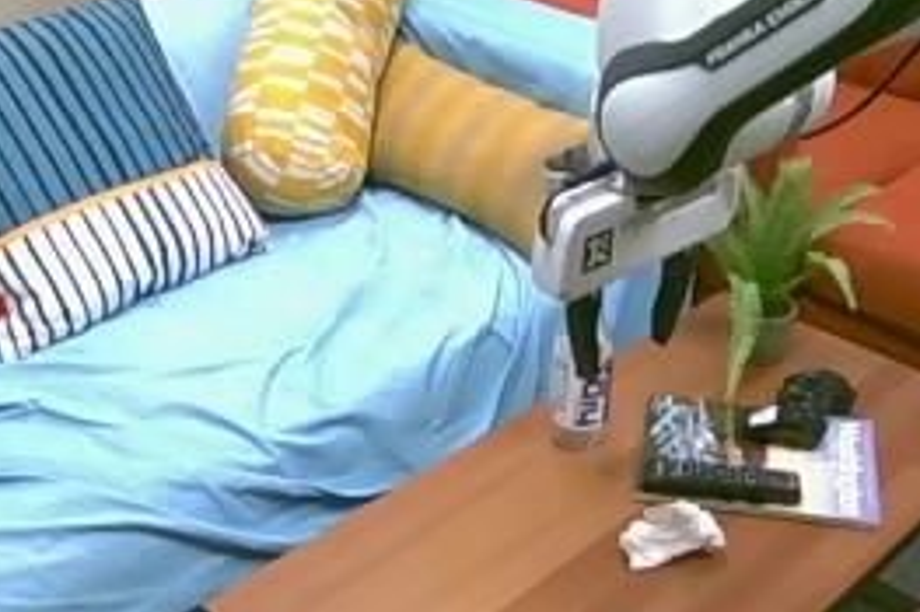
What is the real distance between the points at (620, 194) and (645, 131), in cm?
16.2
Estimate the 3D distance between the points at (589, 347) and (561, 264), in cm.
11.0
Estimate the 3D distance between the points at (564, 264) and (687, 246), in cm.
15.2
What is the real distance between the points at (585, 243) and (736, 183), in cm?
16.5
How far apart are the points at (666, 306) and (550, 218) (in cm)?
19.2
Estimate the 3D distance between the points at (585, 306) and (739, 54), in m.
0.306
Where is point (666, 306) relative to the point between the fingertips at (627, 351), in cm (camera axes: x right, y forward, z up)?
3.2, 0.0, 3.8
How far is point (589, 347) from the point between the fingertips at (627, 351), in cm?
5.9
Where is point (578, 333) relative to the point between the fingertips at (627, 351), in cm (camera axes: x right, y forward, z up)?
-4.5, -4.6, 1.1
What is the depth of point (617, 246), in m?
1.067
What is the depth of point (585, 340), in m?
1.126
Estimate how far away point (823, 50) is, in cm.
79.1
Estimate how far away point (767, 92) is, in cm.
82.5
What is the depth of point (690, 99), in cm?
85.6
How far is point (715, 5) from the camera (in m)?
0.939
